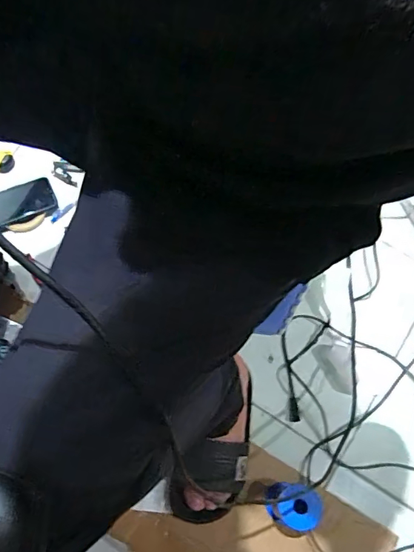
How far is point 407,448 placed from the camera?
2.678ft

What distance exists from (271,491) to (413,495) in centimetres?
23.9

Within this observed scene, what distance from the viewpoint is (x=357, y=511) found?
2.463 feet

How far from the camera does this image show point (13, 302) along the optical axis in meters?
0.771

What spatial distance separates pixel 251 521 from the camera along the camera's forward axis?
71.5 cm

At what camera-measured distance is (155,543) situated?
2.228ft

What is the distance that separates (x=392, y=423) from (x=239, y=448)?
29.2 cm

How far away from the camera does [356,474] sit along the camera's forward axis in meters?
0.779

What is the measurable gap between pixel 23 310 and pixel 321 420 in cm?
55.3

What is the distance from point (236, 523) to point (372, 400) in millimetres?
320

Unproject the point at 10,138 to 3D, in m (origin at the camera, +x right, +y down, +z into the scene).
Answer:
(-0.189, -0.127, 0.422)

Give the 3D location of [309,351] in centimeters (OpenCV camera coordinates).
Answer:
(17.1, 14.4, 84.4)

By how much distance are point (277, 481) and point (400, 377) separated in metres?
0.296

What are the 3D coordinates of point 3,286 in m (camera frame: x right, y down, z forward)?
(-0.372, 0.023, 0.769)

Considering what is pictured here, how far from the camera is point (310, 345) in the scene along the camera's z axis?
849 mm

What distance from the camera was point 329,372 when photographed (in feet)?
2.731

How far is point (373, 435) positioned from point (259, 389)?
0.206 m

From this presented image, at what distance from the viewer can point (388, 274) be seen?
920 millimetres
